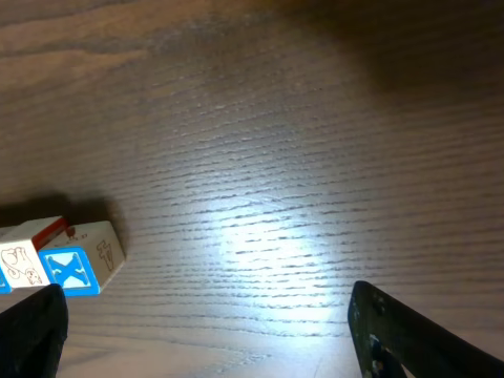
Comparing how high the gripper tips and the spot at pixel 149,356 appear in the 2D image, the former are higher.
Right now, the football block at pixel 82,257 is 3.9 inches from the gripper tips.
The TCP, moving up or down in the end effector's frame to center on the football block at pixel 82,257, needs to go 1.3 inches down.
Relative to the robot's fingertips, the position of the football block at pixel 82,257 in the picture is higher.
